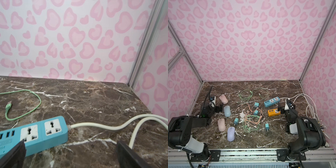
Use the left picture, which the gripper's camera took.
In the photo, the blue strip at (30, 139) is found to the left of the gripper.
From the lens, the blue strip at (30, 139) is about 18.9 cm away.
